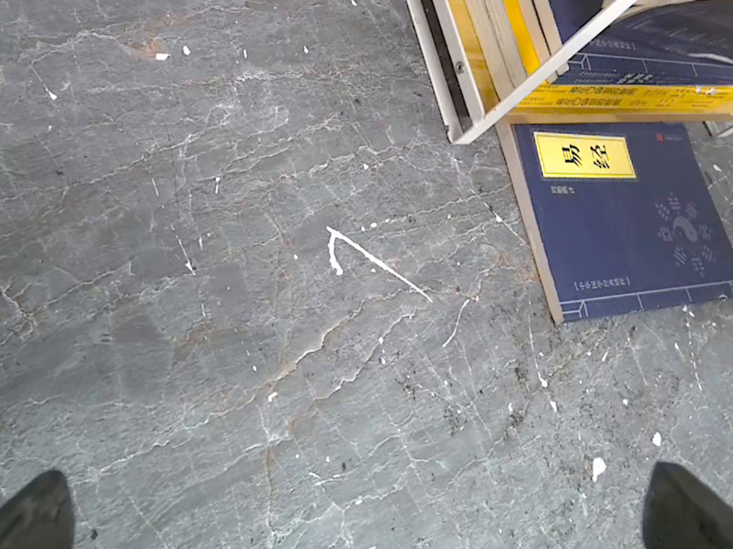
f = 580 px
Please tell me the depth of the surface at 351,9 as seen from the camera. 14 in or so.
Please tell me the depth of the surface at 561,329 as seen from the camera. About 14 in.
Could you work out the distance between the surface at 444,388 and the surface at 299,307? Around 3 in, point to point.
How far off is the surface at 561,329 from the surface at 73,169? Roughly 11 in.
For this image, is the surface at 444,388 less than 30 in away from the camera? Yes
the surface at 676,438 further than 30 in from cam No
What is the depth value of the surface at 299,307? 12 in from the camera.
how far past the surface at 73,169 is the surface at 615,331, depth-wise I'd say 5 in.
